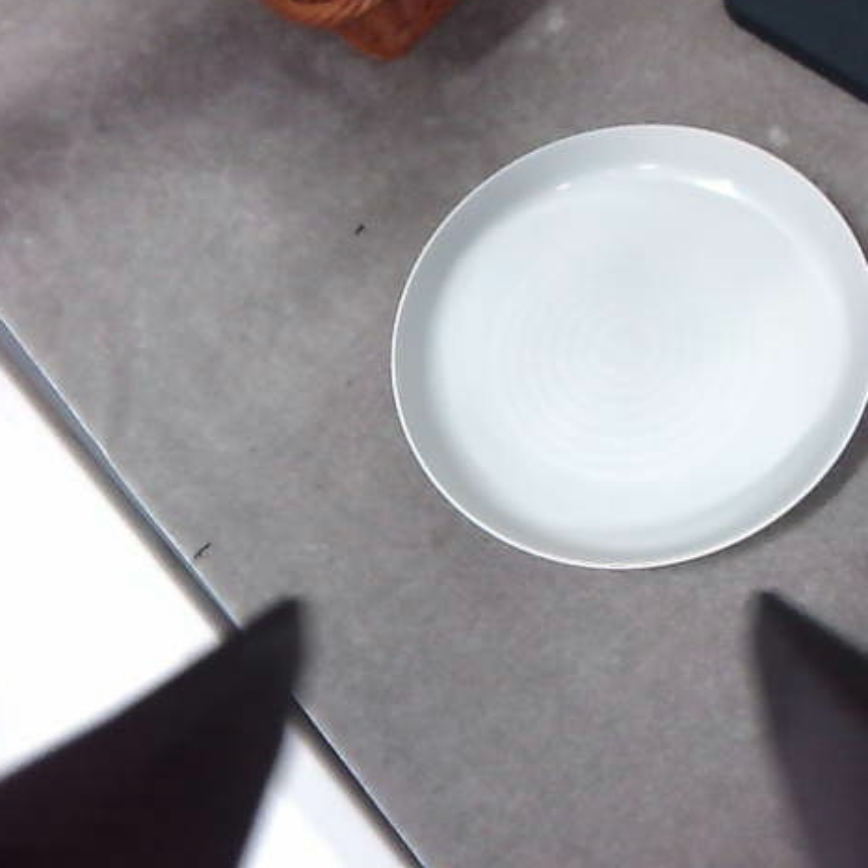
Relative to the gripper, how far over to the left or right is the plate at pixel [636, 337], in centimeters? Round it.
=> Close to 4 cm to the right.
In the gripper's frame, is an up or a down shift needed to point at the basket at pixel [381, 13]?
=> Move up.
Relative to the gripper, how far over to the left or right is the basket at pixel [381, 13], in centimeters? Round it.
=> Close to 6 cm to the left.
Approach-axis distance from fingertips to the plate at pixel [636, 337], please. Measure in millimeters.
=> 220 mm from the fingertips.
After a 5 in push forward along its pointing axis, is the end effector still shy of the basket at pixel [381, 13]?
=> Yes.
